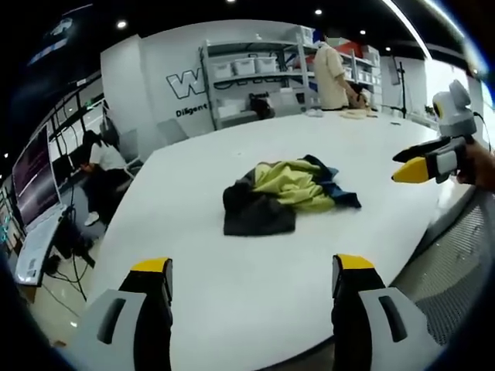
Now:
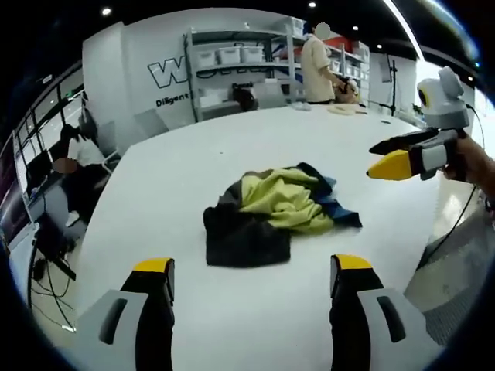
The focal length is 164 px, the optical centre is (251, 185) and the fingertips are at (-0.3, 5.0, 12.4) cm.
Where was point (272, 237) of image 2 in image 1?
[279, 213]
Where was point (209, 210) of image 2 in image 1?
[228, 190]
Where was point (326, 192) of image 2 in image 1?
[327, 177]
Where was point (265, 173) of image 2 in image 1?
[275, 163]
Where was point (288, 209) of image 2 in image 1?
[293, 189]
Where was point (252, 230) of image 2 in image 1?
[263, 206]
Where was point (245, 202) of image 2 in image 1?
[257, 183]
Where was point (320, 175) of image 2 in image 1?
[323, 165]
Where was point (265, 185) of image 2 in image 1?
[275, 171]
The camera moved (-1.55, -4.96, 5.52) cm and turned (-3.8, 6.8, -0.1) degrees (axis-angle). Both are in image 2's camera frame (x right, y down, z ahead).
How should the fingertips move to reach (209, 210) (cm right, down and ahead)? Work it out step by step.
In image 1: (228, 190)
Lens distortion: small
Corrected for the turn = (228, 190) rotated by (3.8, -6.8, 0.1) degrees = (208, 179)
Disparity in y = 179 - 210 = -31 px
Pixels from centre = 179 - 185 = -6 px
Depth = (focal length * move down - pixels from centre * move ahead) / disparity = (164 * (-4.96) - (-6) * 5.52) / (-31) = (-813.44 - (-33.12)) / (-31) = -780.32 / (-31) = 25.2 cm
Right of the camera ≈ -6.7 cm
Down from the camera ≈ 4.0 cm
Offset = (right, down, depth) - fingertips = (-6.7, 4.0, 25.2) - (-0.3, 5.0, 12.4) = (-6.4, -1.0, 12.8) cm
If I closed now, would that point be between the fingertips? no
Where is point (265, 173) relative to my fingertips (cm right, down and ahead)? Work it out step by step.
In image 1: (275, 163)
Lens distortion: small
Corrected for the turn = (275, 163) rotated by (3.8, -6.8, 0.1) degrees = (256, 152)
Disparity in y = 152 - 173 = -21 px
Pixels from centre = 152 - 185 = -33 px
Depth = (focal length * move down - pixels from centre * move ahead) / disparity = (164 * (-4.96) - (-33) * 5.52) / (-21) = (-813.44 - (-182.16)) / (-21) = -631.28 / (-21) = 30.1 cm
Right of the camera = (x - centre x) * depth / focal length = (265 - 251) * 30.1 / 164 = 2.6 cm
Down from the camera = (y - centre y) * depth / focal length = (173 - 185) * 30.1 / 164 = -2.2 cm
Offset = (right, down, depth) - fingertips = (2.6, -2.2, 30.1) - (-0.3, 5.0, 12.4) = (2.9, -7.2, 17.7) cm
If I closed now, would that point be between the fingertips? no
